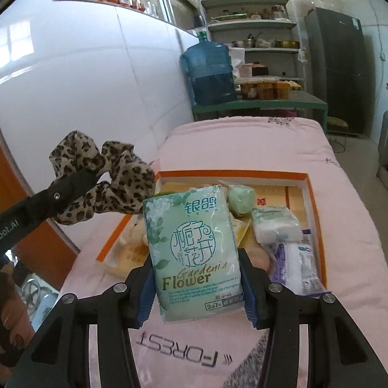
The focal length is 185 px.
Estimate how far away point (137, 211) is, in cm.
15.1
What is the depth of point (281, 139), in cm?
45.9
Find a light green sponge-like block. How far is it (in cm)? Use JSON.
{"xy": [242, 196], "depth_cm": 25.4}
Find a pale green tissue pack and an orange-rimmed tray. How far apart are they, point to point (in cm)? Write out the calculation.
Pale green tissue pack: pixel (194, 251), depth ~ 10.0 cm
Orange-rimmed tray: pixel (312, 197), depth ~ 24.9 cm
Offset across the image ~ 18.1 cm
Depth offset = 24.9 - 10.0 = 14.9 cm
Distance = sqrt(offset across the image**2 + depth offset**2) = sqrt(18.1**2 + 14.9**2) = 23.4 cm
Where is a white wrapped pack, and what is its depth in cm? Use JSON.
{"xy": [274, 224], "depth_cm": 19.9}
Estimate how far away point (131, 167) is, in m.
0.136
